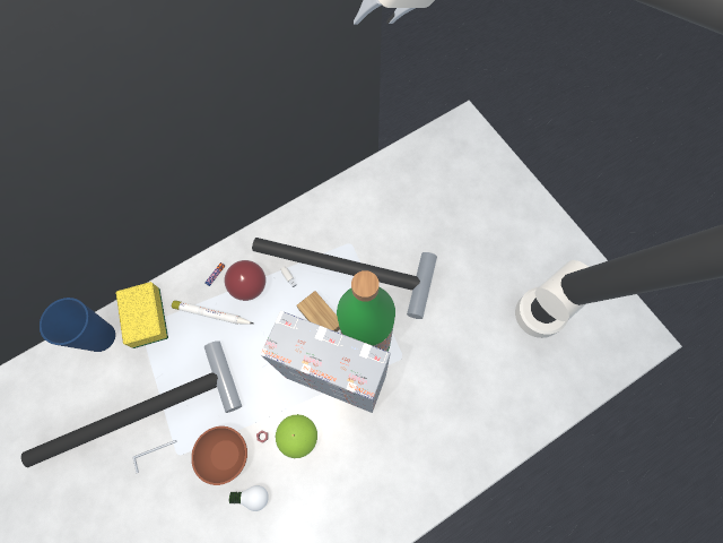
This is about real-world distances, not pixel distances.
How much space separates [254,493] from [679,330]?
161.2 cm

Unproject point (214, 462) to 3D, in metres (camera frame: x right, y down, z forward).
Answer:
(-0.223, 0.288, 0.775)

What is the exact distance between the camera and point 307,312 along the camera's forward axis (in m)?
0.829

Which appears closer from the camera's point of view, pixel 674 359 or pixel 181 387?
pixel 181 387

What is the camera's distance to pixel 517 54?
2.161m

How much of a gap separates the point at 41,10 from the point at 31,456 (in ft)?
2.137

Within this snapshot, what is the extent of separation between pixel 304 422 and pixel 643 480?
53.31 inches

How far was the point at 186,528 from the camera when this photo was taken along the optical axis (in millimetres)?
749

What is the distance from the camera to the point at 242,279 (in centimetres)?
80.7

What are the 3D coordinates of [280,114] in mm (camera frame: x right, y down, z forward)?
(-194, -376, 1234)

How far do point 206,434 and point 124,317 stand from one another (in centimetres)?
23.1

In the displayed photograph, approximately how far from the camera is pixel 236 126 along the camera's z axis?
1.179 m

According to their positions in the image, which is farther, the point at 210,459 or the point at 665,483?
the point at 665,483

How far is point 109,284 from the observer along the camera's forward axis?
4.655ft

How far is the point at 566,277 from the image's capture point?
68.8 cm

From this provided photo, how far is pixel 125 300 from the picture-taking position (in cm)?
82.9

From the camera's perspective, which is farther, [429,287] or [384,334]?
[429,287]
